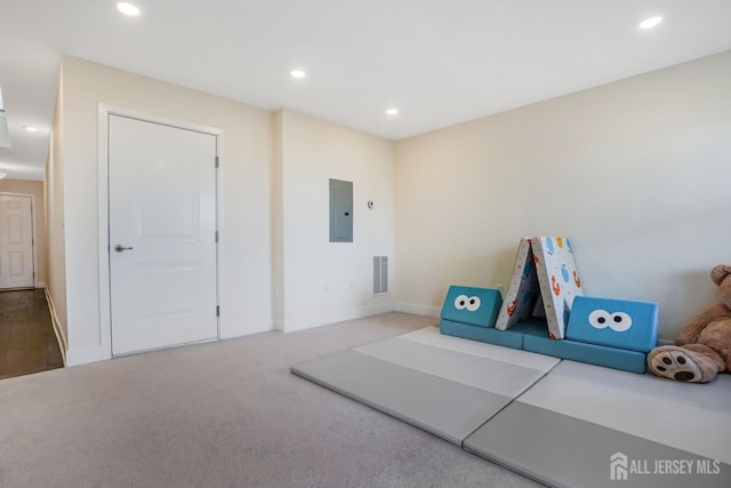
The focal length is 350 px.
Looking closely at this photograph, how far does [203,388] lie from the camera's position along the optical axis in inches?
95.0

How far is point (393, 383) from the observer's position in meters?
2.41

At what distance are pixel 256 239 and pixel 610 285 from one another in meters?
3.69

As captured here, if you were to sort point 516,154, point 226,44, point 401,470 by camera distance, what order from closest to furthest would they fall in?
point 401,470
point 226,44
point 516,154

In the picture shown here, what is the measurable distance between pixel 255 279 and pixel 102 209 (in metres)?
1.55

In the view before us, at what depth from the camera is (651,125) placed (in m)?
3.20

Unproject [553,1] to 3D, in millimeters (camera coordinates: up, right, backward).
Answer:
(1558, 1209, -2242)

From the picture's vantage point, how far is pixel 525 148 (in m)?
3.96

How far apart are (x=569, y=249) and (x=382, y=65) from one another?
2.59m

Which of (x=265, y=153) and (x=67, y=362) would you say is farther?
(x=265, y=153)

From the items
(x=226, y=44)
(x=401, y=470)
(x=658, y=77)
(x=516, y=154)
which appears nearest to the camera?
(x=401, y=470)

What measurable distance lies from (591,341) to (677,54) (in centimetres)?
249

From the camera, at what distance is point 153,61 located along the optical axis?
2930 millimetres

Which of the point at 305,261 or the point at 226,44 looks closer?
the point at 226,44

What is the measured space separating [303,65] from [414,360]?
2.69m

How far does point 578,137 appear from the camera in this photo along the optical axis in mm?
3598

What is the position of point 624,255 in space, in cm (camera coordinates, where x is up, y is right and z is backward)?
(-11, 246, -332)

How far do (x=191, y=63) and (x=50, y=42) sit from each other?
96cm

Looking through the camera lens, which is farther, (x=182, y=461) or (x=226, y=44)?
(x=226, y=44)

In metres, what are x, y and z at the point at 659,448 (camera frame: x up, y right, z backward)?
(-0.94, 1.35, -1.60)

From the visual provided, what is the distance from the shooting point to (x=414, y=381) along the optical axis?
246 centimetres

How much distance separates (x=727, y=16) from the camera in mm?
2404

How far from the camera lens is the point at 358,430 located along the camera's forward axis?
187 cm
